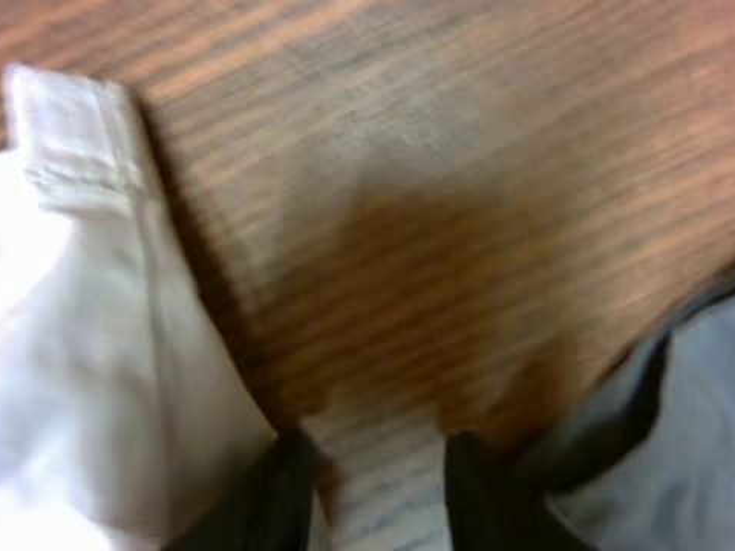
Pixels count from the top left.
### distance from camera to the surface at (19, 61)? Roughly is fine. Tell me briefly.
The surface at (19, 61) sits 102 mm from the camera.

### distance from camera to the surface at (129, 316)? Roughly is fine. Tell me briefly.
The surface at (129, 316) sits 87 mm from the camera.

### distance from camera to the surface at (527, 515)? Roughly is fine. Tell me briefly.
The surface at (527, 515) sits 61 mm from the camera.

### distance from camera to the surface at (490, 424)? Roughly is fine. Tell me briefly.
The surface at (490, 424) sits 104 mm from the camera.

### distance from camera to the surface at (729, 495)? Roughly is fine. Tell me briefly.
The surface at (729, 495) sits 97 mm from the camera.

